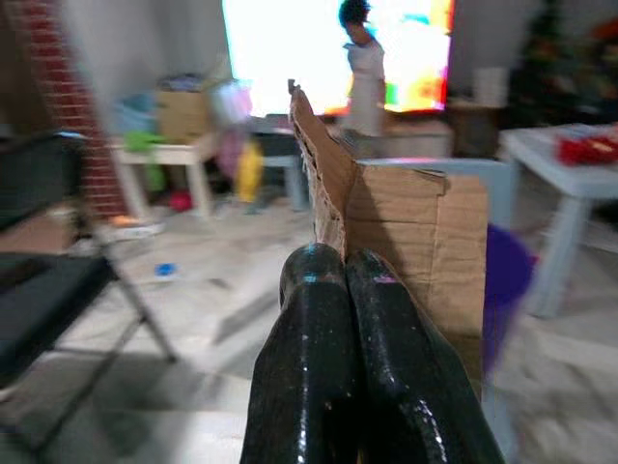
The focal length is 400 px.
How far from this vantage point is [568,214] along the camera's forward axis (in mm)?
1040

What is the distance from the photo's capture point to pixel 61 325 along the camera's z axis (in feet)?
2.812

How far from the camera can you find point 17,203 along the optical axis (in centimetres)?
82.6

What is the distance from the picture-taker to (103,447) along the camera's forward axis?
94.5 centimetres

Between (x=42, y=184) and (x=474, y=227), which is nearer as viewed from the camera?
(x=474, y=227)

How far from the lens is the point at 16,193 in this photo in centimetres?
81.7

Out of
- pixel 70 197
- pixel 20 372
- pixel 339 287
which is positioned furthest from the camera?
pixel 70 197

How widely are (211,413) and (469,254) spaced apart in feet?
3.397

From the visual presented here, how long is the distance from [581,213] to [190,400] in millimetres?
1152

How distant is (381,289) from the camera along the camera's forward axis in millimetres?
72

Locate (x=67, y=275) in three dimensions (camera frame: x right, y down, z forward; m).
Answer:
(-0.588, 0.109, 0.935)

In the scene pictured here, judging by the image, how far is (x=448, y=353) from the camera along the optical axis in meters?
0.064

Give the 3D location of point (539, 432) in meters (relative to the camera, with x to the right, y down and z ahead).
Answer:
(0.524, 0.465, 0.898)

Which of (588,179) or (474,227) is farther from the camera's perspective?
(588,179)

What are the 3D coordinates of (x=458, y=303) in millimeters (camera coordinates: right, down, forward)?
(49, 24, 132)

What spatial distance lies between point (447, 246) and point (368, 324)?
0.084 m

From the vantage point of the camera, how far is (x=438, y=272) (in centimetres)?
13.6

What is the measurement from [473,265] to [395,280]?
0.070m

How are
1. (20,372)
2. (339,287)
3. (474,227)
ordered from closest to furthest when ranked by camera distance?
(339,287) → (474,227) → (20,372)

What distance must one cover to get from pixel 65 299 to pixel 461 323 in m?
0.975

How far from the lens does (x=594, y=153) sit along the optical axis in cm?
103.9

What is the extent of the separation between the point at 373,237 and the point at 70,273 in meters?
1.007
